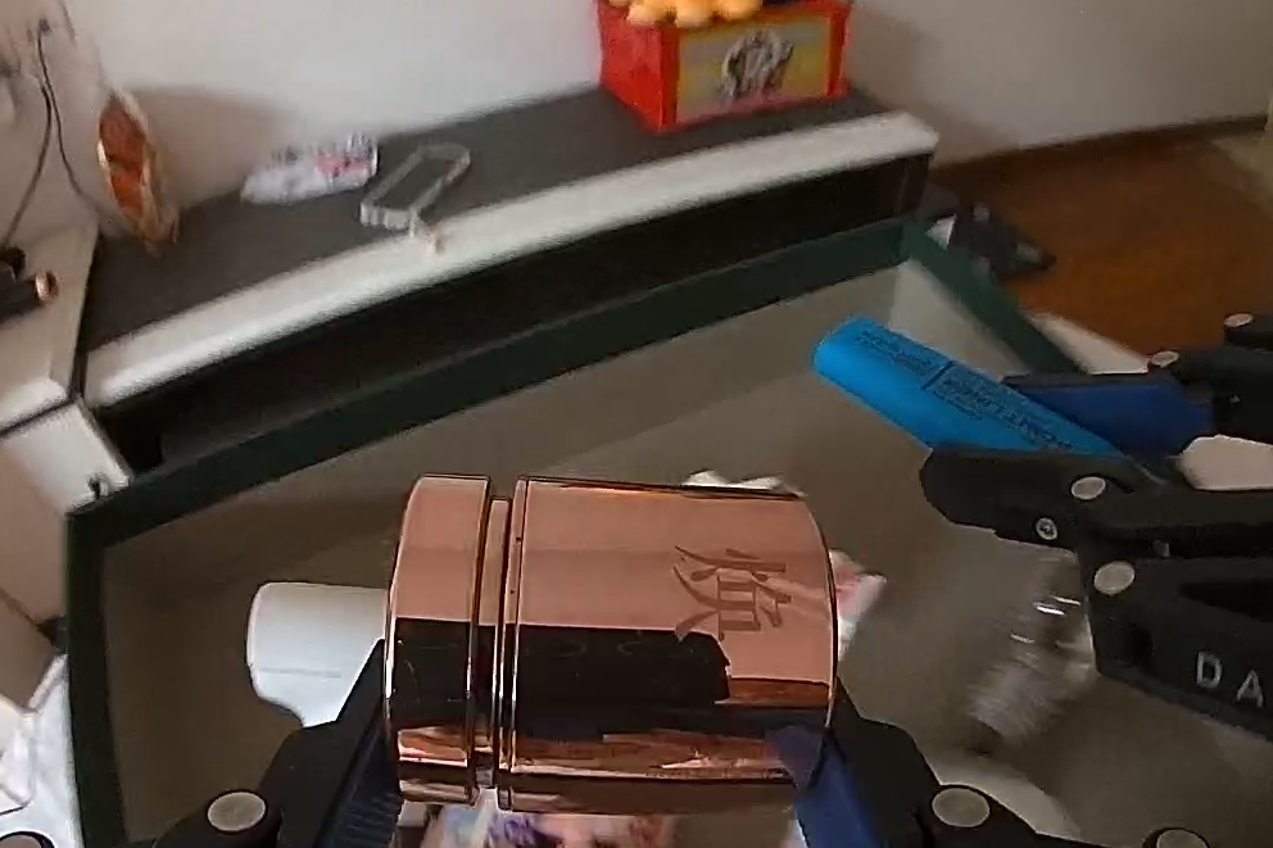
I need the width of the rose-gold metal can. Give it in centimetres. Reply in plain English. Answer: To grasp the rose-gold metal can, the gripper must open about 5.5 centimetres.
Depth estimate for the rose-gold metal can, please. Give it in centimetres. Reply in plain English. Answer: Seen from the camera, the rose-gold metal can lies at a depth of 9.1 centimetres.
